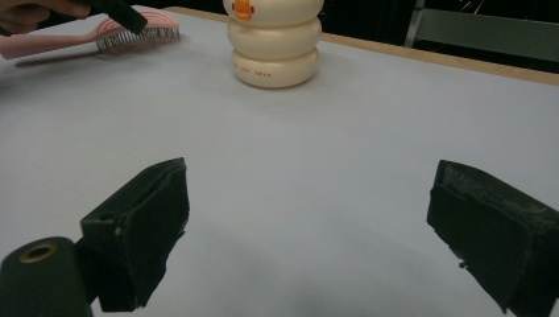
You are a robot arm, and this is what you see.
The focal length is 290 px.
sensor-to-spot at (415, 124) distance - 0.262 m.
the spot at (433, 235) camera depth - 0.174 m.
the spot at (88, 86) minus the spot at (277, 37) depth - 0.054 m.
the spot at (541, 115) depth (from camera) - 0.269 m.
